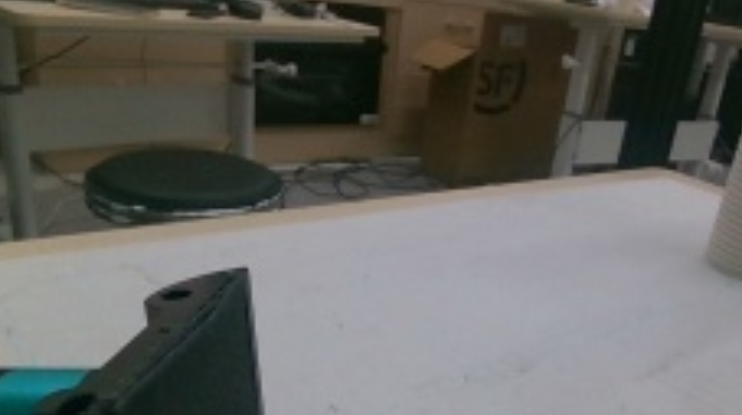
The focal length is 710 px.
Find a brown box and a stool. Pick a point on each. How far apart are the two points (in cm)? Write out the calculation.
Brown box: pixel (501, 83), depth ≈ 264.3 cm
Stool: pixel (155, 184), depth ≈ 111.9 cm
Difference across the image ≈ 89.0 cm
Depth difference = 264.3 − 111.9 = 152.4 cm
Distance = √(difference across the image² + depth difference²) = √(89.0² + 152.4²) = 176.5 cm
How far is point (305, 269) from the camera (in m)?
0.405
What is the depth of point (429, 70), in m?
2.889
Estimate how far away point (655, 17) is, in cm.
148.3
